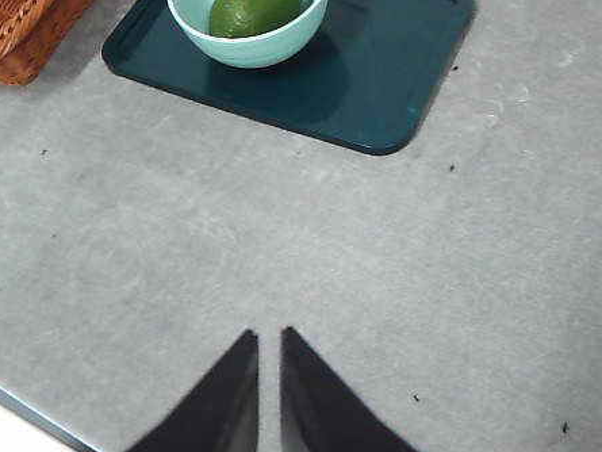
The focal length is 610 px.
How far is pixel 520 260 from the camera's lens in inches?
14.63

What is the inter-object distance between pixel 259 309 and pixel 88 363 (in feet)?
0.361

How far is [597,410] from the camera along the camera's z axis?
0.328 meters

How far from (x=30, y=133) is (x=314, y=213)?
239 mm

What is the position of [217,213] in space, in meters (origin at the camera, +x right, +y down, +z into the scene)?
(-0.057, -0.009, 0.412)

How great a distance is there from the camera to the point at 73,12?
50.7 cm

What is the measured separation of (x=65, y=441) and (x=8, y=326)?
0.088 m

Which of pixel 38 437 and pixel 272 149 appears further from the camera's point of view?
pixel 272 149

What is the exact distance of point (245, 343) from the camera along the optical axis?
0.113m

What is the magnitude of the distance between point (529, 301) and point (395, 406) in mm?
98

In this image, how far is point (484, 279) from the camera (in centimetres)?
36.9

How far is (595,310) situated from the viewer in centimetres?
35.2

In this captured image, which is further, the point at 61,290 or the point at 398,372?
the point at 61,290

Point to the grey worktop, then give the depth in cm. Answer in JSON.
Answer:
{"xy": [229, 245], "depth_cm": 39.9}

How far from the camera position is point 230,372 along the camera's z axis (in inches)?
3.99

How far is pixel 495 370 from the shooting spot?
1.128 ft

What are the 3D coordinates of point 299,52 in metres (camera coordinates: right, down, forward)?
(-0.001, -0.135, 0.468)

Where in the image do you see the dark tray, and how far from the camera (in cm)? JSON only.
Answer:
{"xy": [391, 57], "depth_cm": 45.3}

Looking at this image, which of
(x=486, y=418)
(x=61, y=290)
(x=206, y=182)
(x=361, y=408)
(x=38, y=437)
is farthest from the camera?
(x=206, y=182)
